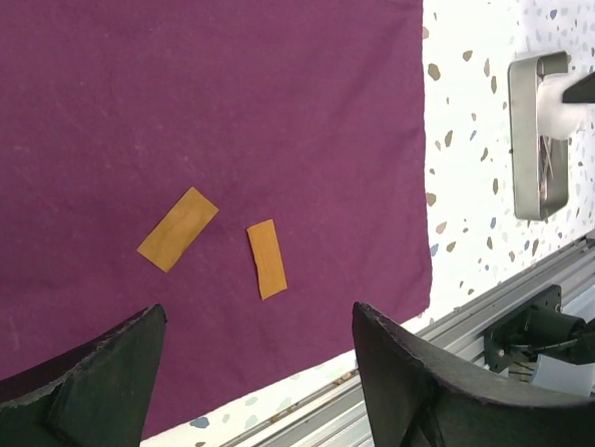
Camera view: the cloth at (99, 107) left or right of the gripper? -> left
Compute the lateral displacement of the small orange-brown strip at (190, 214) from the center of the fingertips. -> left: 0.052 m
How far forward of the tool tip is the small orange-brown strip at (190, 214), along the tool axis? -> 0.112 m
How much approach distance remains between the fingertips and the cloth at (99, 107)? -> 0.131 m
